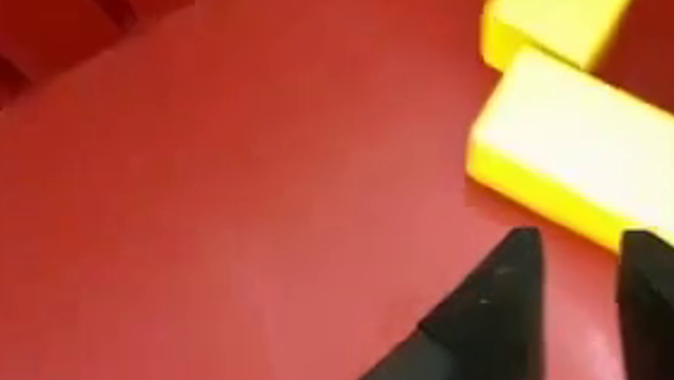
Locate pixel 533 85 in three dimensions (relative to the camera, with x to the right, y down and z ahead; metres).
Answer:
(0.049, -0.026, 0.189)

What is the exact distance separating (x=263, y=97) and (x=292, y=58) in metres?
0.01

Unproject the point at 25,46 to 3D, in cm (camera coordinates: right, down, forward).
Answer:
(-8.0, -3.8, 22.4)

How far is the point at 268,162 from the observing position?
0.23m

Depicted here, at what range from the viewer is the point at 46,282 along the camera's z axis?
0.22 meters

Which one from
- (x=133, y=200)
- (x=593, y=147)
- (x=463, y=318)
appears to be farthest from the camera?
(x=133, y=200)

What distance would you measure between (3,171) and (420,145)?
112 millimetres

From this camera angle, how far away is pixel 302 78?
0.757 feet

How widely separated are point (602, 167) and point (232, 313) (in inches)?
4.00

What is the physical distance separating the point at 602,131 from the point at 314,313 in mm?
88

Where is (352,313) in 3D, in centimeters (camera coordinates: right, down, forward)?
(0.5, 3.2, 20.9)

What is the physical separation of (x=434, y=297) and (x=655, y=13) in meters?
0.11

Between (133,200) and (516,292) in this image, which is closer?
(516,292)

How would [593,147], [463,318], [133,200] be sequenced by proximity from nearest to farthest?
1. [463,318]
2. [593,147]
3. [133,200]

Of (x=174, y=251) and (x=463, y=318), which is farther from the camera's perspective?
(x=174, y=251)

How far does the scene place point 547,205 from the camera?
198 mm

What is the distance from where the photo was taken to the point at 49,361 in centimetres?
21.6

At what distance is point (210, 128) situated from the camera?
0.753ft

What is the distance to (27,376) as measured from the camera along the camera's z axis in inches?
8.52

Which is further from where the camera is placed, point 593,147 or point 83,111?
point 83,111

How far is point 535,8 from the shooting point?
0.20 m

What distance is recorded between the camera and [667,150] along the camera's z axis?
18.0 centimetres

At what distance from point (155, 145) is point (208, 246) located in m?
0.03
